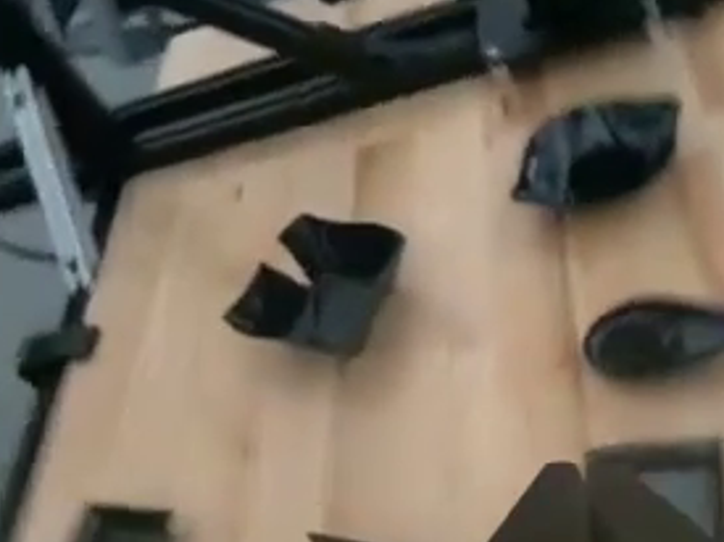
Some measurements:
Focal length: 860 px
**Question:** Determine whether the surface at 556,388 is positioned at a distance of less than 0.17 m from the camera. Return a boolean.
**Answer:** False

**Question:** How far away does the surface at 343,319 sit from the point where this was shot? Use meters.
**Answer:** 0.481 m.

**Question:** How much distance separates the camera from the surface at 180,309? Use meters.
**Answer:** 0.580 m.

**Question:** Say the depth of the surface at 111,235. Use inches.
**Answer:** 26.2 in.

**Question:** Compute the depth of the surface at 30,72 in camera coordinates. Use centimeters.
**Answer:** 64.1 cm.

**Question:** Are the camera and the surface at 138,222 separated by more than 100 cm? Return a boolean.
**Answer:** False

